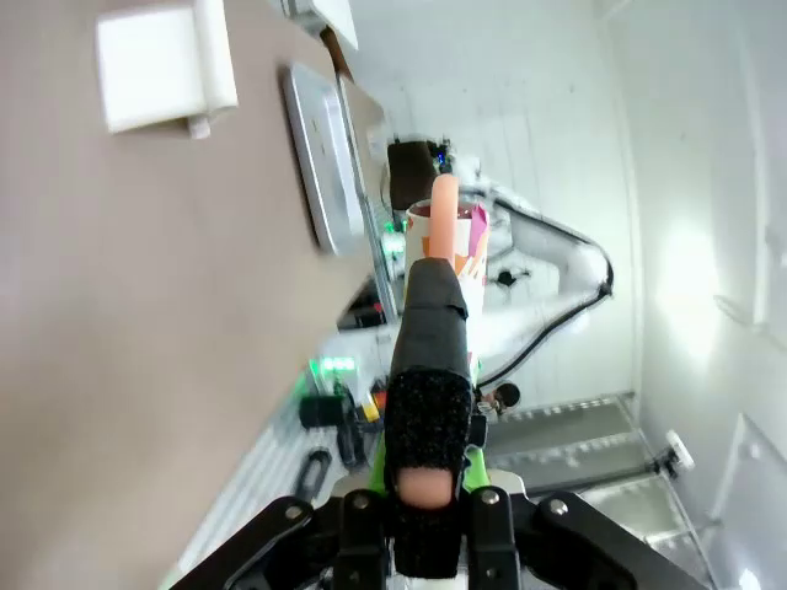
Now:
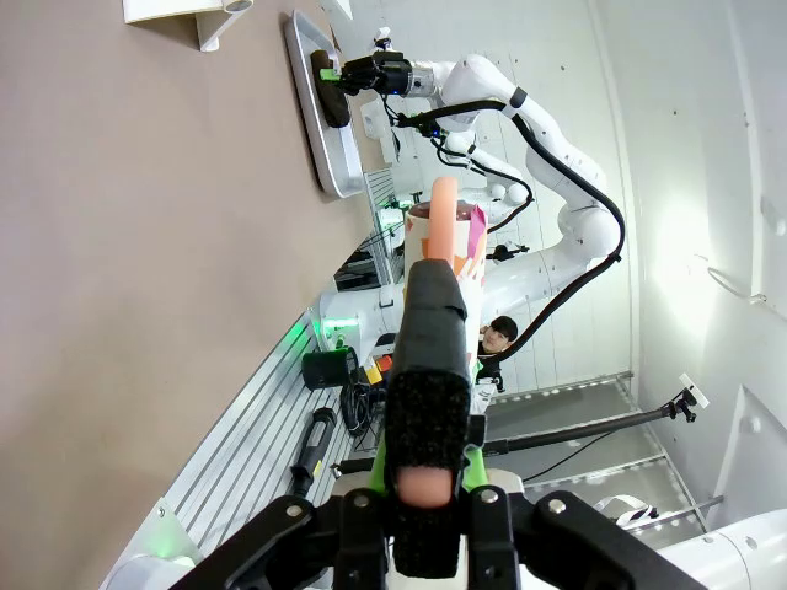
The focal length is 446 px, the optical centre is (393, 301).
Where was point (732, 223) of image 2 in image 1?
[736, 250]
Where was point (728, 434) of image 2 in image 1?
[726, 459]
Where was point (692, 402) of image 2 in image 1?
[672, 462]
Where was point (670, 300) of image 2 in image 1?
[673, 323]
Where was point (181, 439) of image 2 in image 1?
[184, 522]
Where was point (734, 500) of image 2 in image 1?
[731, 525]
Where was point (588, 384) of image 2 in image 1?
[589, 402]
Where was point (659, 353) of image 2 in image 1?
[661, 375]
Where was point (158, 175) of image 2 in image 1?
[152, 283]
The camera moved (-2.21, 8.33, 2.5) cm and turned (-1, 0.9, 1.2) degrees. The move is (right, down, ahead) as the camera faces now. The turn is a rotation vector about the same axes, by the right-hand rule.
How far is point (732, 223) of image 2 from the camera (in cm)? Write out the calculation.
Match in image 1: (736, 250)
Lens distortion: too large to triangulate
Estimated depth ≈ 198.5 cm
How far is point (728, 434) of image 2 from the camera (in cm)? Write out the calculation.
Match in image 1: (726, 459)
Lens distortion: too large to triangulate
Estimated depth ≈ 220.1 cm
